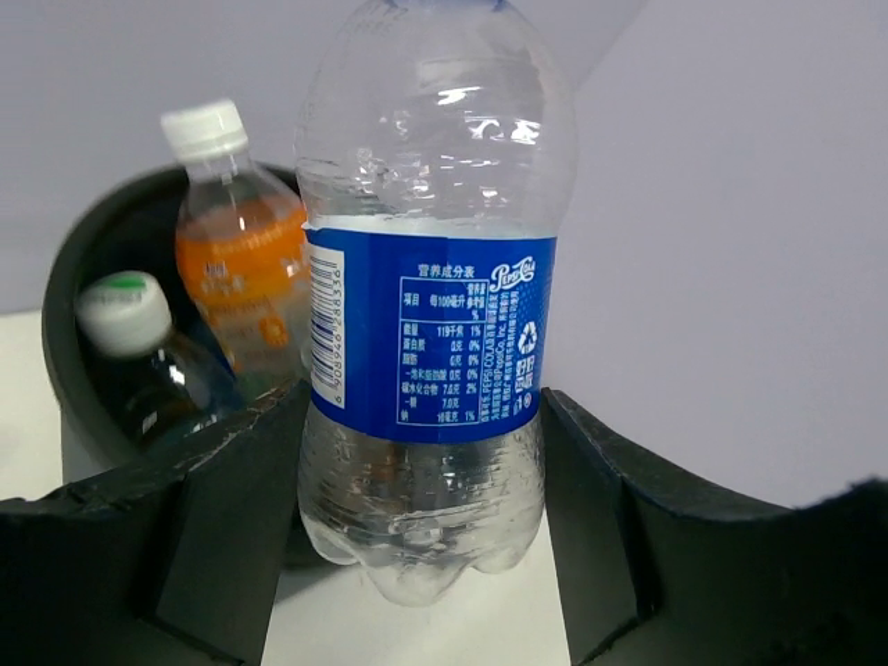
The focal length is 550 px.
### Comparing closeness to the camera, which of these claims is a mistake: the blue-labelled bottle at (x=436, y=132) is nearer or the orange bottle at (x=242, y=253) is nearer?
the orange bottle is nearer

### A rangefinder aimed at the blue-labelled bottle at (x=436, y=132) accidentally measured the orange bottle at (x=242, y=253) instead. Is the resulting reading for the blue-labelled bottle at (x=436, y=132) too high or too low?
too high

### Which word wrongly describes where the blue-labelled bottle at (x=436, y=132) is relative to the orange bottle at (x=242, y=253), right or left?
left

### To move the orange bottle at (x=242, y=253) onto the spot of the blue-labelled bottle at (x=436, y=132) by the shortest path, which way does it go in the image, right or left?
right

